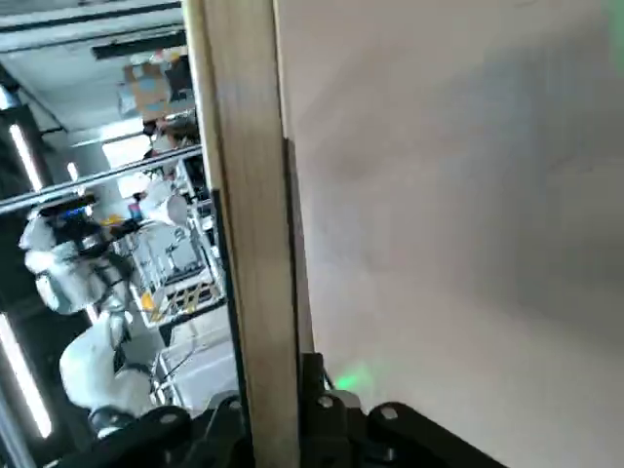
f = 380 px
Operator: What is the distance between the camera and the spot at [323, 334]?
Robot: about 42.6 in
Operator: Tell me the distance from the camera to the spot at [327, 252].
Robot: about 31.6 in
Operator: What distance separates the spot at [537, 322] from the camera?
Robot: about 13.5 in
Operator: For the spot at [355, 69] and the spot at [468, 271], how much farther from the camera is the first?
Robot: about 2.7 in
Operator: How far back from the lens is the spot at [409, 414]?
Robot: about 4.0 in
